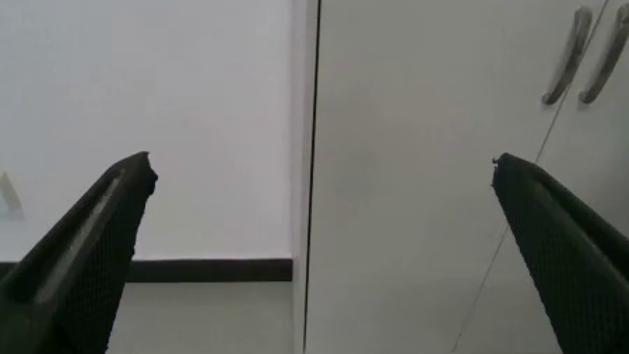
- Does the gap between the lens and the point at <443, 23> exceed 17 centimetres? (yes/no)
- yes
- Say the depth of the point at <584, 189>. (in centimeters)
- 48.5 centimetres, roughly.
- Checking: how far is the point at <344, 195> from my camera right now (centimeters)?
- Roughly 45.7 centimetres from the viewpoint.
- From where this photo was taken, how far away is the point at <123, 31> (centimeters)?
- The camera is 58.0 centimetres from the point at <123, 31>.
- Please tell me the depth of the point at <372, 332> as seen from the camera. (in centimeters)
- Looks like 63.4 centimetres.
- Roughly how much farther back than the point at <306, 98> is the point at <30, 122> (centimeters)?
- My estimate is 25.7 centimetres.
